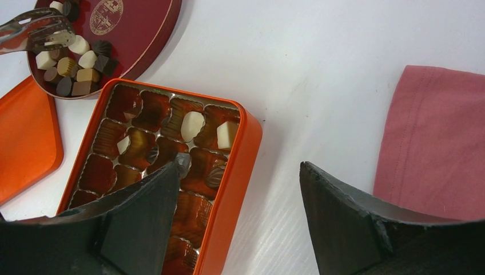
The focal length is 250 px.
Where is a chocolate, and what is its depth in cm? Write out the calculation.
Pixel: (64, 85)
Edges: (63, 96), (66, 76)
Span in the image = sqrt((66 - 63)**2 + (96 - 76)**2) = 20 px
Real span ~ 3.0 cm
Depth = focal length * real span / span in the image = 250 * 3.0 / 20 = 37.5 cm
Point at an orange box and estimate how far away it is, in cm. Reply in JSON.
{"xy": [120, 98], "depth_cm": 28.8}
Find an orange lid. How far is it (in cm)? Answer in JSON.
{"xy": [31, 142], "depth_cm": 39.3}
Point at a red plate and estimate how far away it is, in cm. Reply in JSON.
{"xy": [134, 23], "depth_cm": 36.7}
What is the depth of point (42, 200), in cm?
36.5
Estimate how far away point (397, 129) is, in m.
0.221
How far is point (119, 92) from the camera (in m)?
0.287
